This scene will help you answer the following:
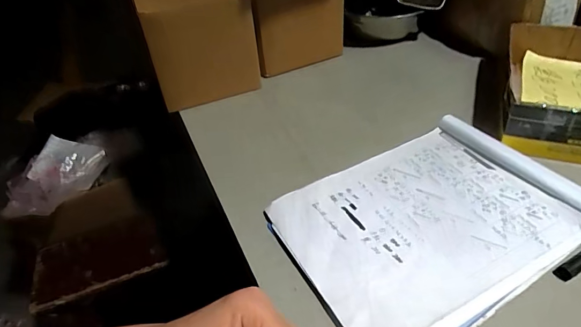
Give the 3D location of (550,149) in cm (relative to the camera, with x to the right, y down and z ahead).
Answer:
(32.6, -1.7, 49.0)

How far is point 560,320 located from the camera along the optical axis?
1.145 feet

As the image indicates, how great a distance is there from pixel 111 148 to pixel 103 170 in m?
0.092

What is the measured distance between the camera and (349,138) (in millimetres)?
817

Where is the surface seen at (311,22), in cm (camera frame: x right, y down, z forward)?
(4.5, -29.9, 83.1)

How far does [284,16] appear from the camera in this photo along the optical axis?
0.801m

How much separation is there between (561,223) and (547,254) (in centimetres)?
4.7

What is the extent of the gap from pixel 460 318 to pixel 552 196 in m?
0.195

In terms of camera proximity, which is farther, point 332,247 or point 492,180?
point 492,180

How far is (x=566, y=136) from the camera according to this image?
0.472 meters

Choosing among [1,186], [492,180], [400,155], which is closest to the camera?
[492,180]

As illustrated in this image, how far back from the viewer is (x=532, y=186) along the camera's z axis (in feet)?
1.482

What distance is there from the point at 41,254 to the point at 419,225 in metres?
0.755

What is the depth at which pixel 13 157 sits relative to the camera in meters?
1.906

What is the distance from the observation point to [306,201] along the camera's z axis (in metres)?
0.466

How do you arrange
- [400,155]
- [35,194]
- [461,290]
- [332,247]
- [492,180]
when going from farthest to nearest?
[35,194] → [400,155] → [492,180] → [332,247] → [461,290]

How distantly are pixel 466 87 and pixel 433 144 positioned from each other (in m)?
0.260

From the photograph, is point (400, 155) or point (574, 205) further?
point (400, 155)

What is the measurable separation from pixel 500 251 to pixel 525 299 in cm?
5.0

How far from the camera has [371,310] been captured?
0.361 metres

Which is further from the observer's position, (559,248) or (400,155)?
(400,155)

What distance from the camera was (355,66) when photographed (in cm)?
77.2

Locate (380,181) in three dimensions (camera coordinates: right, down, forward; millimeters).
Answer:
(113, 23, 487)
